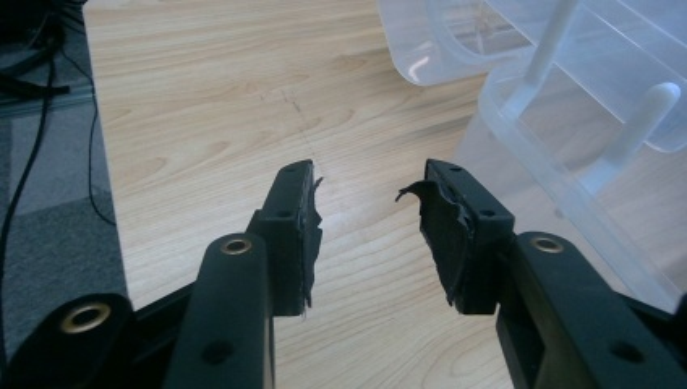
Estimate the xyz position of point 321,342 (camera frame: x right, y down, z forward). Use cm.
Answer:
(-1.3, 9.2, 21.8)

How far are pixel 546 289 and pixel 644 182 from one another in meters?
0.36

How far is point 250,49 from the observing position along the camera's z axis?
0.36 metres

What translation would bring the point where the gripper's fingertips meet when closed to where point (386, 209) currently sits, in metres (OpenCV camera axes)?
(0.024, 0.004, 0.162)

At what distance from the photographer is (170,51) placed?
13.53 inches

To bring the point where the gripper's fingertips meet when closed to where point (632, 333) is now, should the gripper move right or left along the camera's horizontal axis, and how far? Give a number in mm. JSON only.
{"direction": "right", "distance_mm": 33}

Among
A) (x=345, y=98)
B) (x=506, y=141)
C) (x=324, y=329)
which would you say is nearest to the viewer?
(x=506, y=141)

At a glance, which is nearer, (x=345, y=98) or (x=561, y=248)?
(x=561, y=248)

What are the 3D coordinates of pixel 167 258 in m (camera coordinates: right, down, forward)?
(-0.118, 0.043, 0.235)

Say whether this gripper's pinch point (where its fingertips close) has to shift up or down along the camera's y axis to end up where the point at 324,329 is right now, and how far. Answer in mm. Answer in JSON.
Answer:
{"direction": "down", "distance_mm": 78}

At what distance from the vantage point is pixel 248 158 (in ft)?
0.94

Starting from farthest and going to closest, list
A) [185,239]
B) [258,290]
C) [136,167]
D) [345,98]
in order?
[345,98] > [136,167] > [185,239] > [258,290]

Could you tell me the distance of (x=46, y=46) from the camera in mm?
1199

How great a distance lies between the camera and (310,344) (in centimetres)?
21.7

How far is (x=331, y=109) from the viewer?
1.073ft

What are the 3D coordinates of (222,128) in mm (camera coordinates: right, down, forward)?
(-103, -56, 300)

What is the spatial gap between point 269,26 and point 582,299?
400 mm

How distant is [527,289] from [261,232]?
0.06m

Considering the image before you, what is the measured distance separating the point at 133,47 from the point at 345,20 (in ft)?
0.74

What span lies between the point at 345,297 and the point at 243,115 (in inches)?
7.13

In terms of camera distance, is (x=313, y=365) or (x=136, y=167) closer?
(x=313, y=365)

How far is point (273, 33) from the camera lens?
1.237ft

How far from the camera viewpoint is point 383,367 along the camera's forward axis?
0.705 feet

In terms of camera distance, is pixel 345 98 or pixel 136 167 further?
pixel 345 98

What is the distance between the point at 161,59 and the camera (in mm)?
336

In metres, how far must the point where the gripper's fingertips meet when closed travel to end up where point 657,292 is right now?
0.14

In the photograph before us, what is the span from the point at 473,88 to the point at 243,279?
0.36 m
